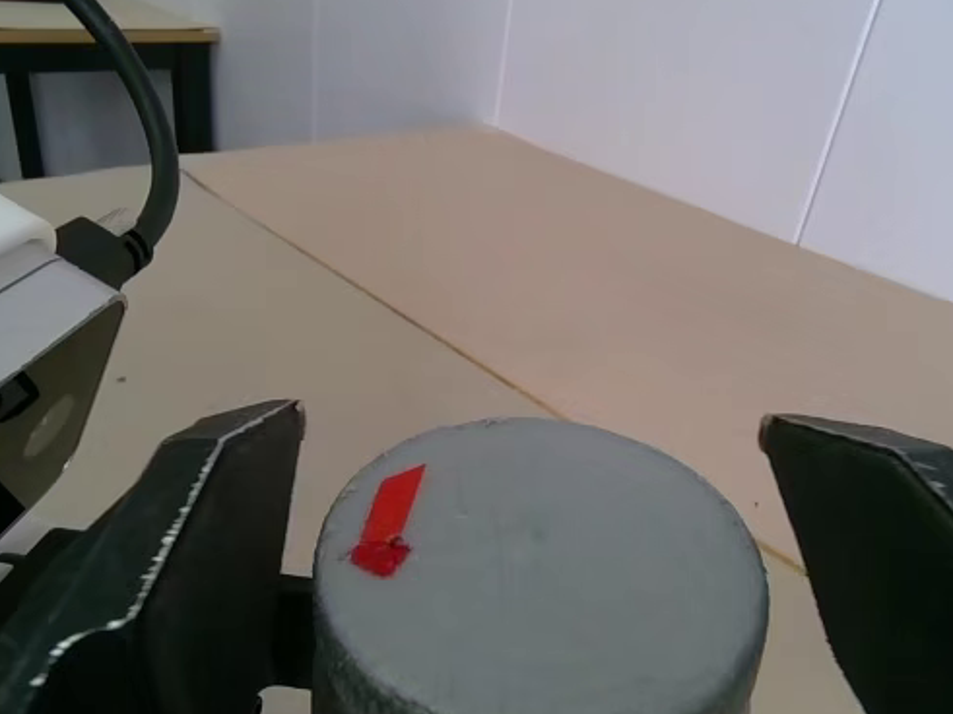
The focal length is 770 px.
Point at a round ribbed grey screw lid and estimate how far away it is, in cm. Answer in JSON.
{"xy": [536, 586], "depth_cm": 7.2}
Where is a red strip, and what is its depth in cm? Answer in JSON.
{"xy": [381, 551], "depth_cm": 7.6}
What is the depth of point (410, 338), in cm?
45.4
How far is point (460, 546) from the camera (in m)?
0.076
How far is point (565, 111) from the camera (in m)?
0.820
